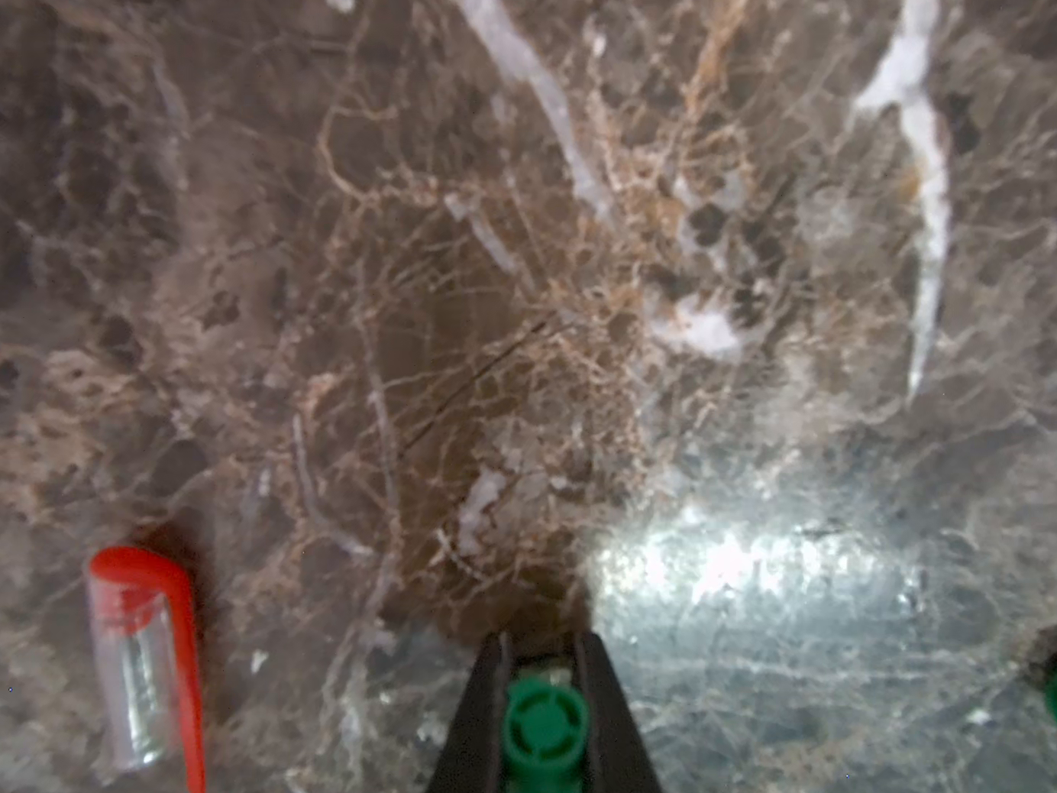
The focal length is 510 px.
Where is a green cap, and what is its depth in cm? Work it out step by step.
Location: (546, 720)
Edge pixels: (504, 752), (583, 752)
Apparent span = 583 − 504 = 79 px
Actual span ≈ 1.1 cm
Distance = focal length × actual span / apparent span = 510 × 1.1 / 79 = 7.1 cm
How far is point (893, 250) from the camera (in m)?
0.08
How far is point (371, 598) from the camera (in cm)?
9.2
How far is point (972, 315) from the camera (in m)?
0.09
